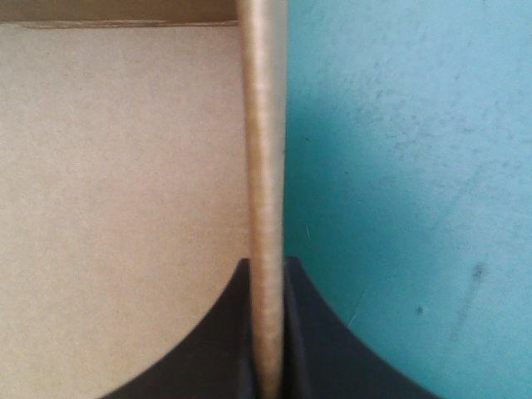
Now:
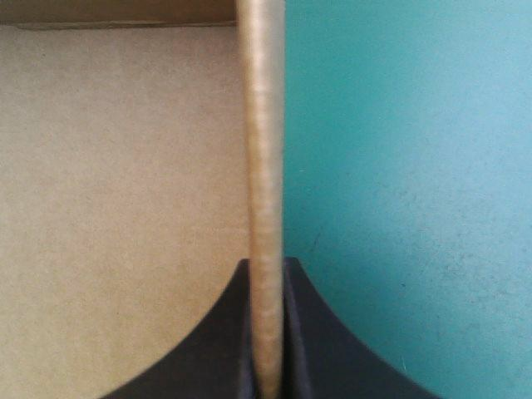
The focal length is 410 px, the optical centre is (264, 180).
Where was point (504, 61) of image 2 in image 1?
out of view
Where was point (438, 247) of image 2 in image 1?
[350, 86]
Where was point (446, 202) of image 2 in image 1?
[361, 23]
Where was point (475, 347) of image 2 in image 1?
[390, 205]
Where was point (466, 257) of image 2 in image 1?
[384, 95]
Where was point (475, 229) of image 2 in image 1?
[396, 56]
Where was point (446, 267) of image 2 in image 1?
[359, 111]
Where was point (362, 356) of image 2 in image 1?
on the gripper
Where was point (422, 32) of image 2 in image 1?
out of view
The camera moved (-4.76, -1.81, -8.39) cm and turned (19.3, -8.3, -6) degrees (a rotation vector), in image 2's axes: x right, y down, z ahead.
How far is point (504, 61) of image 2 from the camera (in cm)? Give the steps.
In image 1: out of view, so can't triangulate
Depth by eye ~ 34.6 cm
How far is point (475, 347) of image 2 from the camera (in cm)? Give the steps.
In image 1: (390, 205)
Lens distortion: small
Corrected for the turn = (390, 205) rotated by (-19.3, 8.3, 6) degrees = (462, 378)
Disparity in y = 378 - 347 = 31 px
Pixels from centre = 378 - 180 = 198 px
Depth = (focal length * move down - pixels from centre * move ahead) / disparity = (410 * (-1.81) - 198 * (-8.39)) / 31 = (-742.1 - (-1661.22)) / 31 = 919.12 / 31 = 29.6 cm
